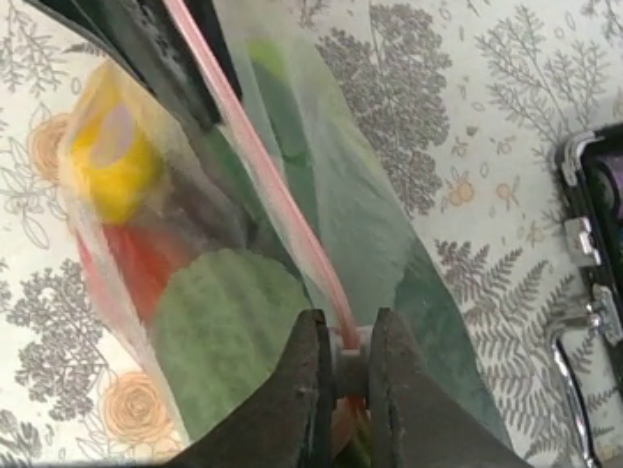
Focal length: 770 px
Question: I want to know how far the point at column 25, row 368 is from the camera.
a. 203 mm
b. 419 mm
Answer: b.

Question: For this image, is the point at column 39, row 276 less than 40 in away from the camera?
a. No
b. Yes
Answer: b.

